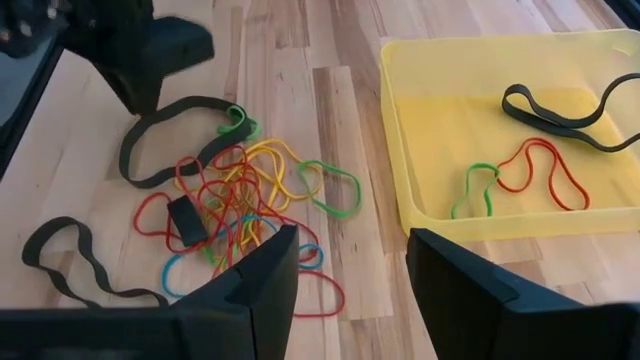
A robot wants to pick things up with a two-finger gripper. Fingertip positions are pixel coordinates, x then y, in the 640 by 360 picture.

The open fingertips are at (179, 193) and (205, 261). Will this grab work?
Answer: Yes

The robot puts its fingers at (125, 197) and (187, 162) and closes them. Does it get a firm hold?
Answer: No

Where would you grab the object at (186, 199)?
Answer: [[169, 238], [215, 212]]

